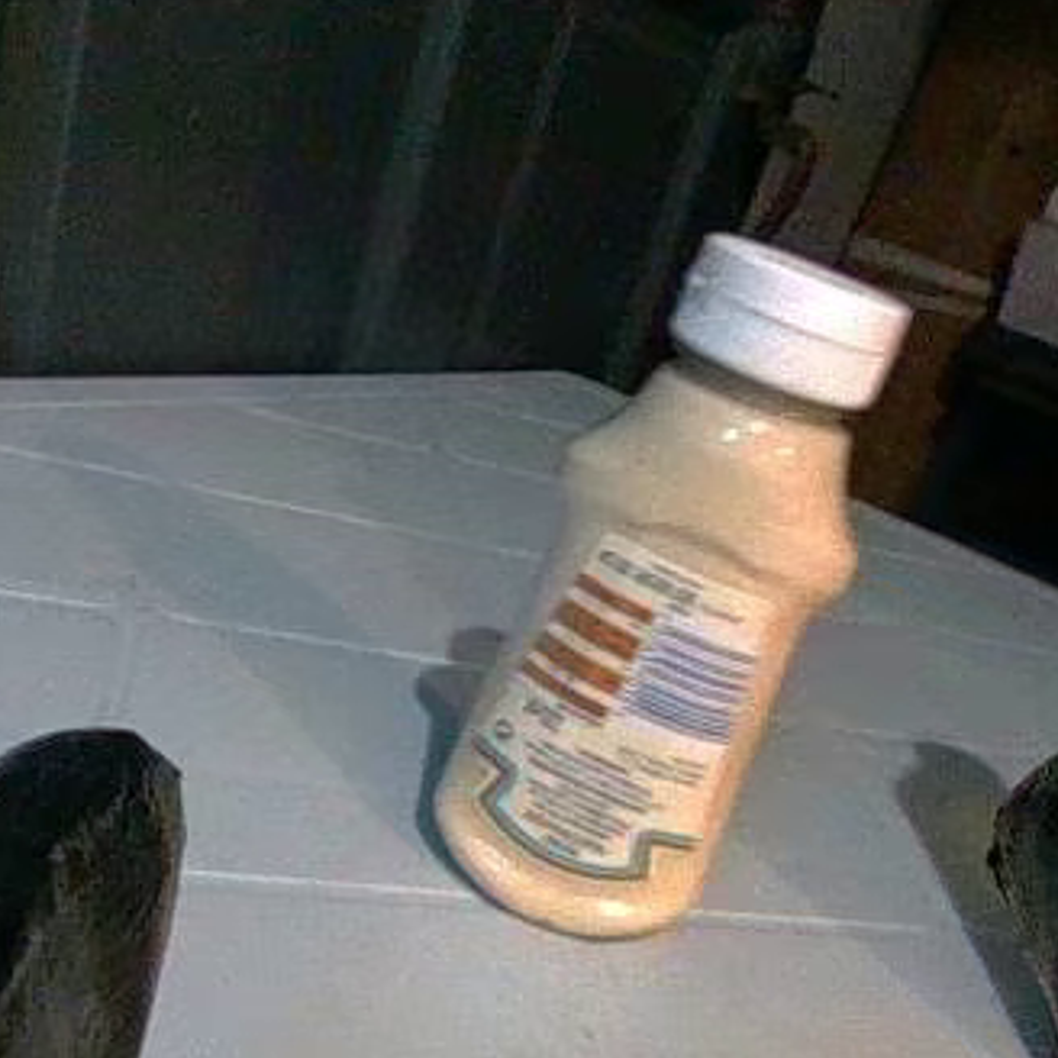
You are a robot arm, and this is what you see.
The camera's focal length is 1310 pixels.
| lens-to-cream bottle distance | 24.4 cm |
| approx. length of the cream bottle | 13.3 cm |
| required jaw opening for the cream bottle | 4.9 cm |
